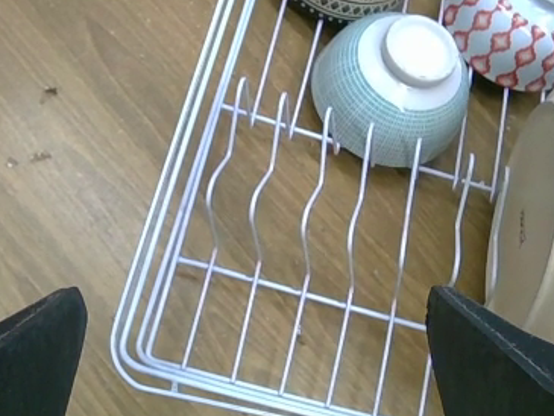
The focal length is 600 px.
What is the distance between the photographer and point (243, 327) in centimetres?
37.3

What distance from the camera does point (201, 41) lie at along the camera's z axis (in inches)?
16.93

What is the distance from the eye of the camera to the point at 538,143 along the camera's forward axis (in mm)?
325

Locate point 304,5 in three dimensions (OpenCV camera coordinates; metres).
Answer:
(0.019, -0.144, 0.428)

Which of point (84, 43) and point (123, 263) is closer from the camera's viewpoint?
point (123, 263)

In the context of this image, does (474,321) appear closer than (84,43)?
Yes

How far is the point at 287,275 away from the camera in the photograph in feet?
1.286

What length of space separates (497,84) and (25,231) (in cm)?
36.5

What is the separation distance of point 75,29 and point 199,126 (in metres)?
0.109

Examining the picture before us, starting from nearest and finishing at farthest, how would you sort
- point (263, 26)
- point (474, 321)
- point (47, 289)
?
point (474, 321) → point (47, 289) → point (263, 26)

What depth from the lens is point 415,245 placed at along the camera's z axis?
1.375 ft

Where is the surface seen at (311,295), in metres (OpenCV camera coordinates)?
(0.023, 0.057, 0.386)

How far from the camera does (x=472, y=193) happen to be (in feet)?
1.445

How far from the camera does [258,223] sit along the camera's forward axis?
15.69 inches

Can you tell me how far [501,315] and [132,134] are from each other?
25.5 cm

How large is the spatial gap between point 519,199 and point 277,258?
154 mm

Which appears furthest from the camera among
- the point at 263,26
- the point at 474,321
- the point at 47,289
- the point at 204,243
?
the point at 263,26

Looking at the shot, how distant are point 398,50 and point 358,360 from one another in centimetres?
19.7

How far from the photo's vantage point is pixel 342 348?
38.4 cm

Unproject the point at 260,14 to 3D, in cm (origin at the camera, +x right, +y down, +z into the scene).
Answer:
(-1.2, -14.5, 44.9)

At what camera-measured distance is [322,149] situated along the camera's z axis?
41.6 centimetres

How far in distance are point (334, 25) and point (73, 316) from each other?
36.6cm

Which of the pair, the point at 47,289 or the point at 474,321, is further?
the point at 47,289
